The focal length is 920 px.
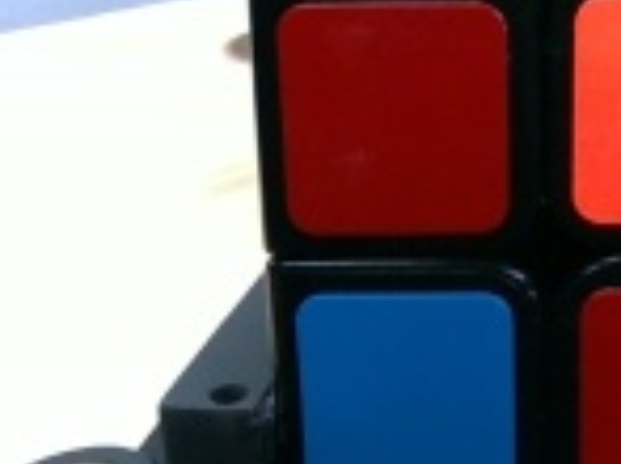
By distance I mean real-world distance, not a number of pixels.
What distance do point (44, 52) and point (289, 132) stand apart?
0.430 m

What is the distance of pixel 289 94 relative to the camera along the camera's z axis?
0.217ft

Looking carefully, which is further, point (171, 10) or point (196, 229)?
point (171, 10)

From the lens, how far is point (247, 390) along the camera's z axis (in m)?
0.075

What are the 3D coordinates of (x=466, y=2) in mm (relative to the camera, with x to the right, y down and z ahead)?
(10, -15, 61)

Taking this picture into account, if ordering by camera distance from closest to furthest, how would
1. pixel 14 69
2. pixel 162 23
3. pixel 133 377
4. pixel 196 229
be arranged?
pixel 133 377, pixel 196 229, pixel 14 69, pixel 162 23

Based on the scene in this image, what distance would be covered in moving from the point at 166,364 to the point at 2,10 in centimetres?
150.0

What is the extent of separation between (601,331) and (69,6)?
5.727ft

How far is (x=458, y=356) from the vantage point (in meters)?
0.065

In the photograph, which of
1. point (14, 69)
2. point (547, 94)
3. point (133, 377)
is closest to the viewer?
point (547, 94)

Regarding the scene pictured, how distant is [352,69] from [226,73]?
39.2 centimetres

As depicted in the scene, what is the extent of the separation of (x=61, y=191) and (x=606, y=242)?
319 mm

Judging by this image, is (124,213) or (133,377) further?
(124,213)

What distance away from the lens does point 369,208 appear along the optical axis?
66 millimetres

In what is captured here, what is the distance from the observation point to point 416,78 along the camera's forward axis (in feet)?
0.207

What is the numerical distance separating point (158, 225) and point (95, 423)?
9.7 centimetres

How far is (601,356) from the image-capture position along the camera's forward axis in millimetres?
62

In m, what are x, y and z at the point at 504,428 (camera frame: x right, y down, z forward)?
(0.014, 0.014, 0.066)

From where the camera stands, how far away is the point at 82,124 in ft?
1.339

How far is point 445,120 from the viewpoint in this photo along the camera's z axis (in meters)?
0.063

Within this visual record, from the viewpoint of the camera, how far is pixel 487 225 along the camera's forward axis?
6.4cm

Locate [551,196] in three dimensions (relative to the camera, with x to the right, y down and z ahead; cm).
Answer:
(1.7, -0.3, 6.2)

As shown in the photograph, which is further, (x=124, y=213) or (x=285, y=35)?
(x=124, y=213)
